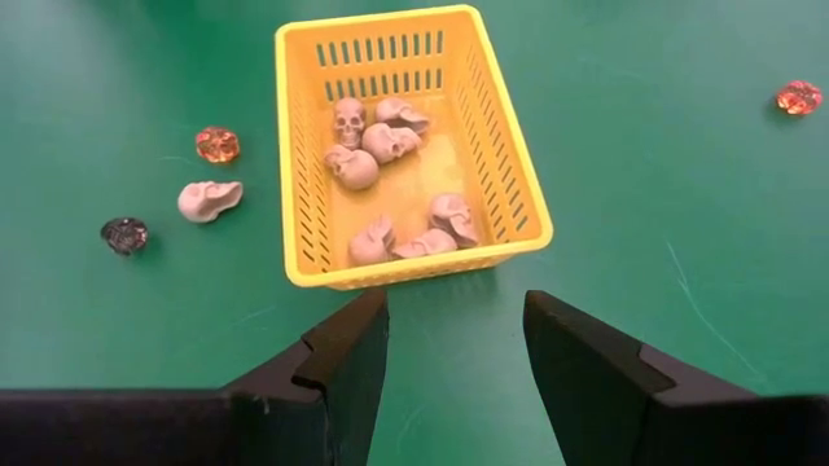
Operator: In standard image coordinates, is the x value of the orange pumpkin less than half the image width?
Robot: yes
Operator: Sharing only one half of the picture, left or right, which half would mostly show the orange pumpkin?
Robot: left
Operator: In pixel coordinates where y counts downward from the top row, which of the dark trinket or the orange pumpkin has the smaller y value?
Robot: the orange pumpkin
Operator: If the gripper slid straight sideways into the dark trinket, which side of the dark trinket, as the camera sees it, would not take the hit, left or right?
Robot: left
